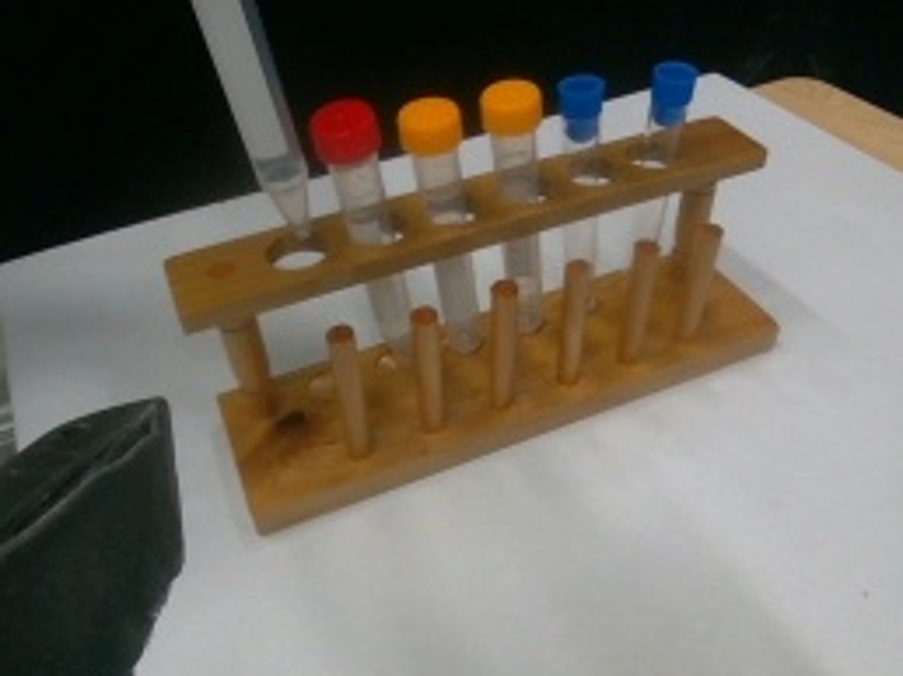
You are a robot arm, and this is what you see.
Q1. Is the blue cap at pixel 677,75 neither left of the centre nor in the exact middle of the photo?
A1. Yes.

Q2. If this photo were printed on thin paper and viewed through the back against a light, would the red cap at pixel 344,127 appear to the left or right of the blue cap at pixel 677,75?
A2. Right.

